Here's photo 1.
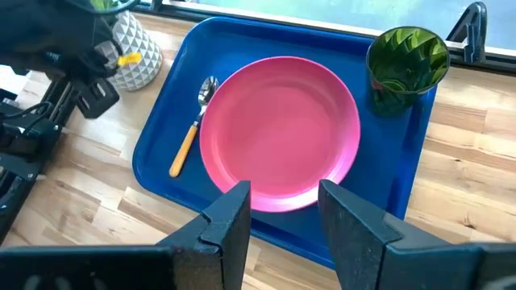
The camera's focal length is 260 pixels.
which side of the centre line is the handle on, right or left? Left.
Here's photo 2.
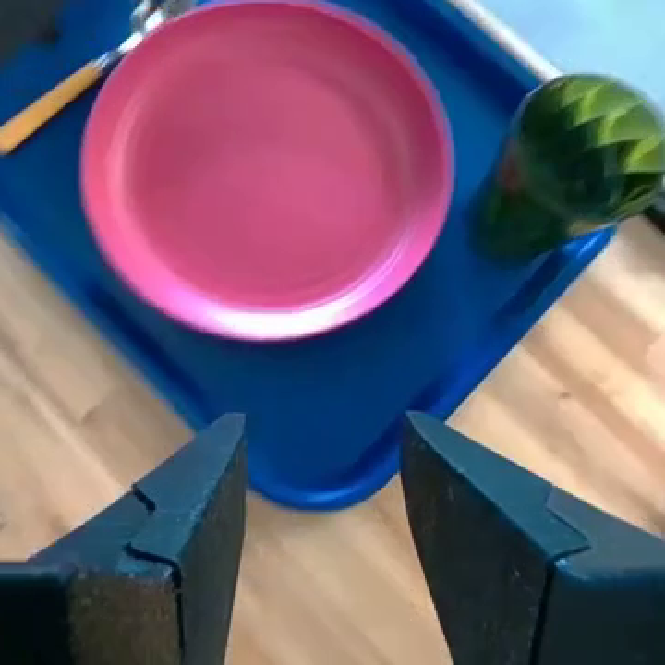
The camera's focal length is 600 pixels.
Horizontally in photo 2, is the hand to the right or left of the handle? Right.
